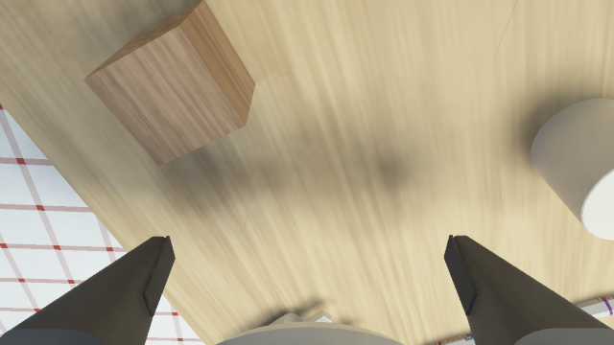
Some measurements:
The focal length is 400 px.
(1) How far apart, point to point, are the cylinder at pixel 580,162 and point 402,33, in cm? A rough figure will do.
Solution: 7
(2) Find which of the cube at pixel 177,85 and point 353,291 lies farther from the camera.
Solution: point 353,291
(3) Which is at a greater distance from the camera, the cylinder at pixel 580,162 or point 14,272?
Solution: point 14,272
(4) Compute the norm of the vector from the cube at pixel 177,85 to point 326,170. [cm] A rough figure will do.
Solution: 7
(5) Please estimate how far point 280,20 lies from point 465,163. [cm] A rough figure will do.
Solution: 8
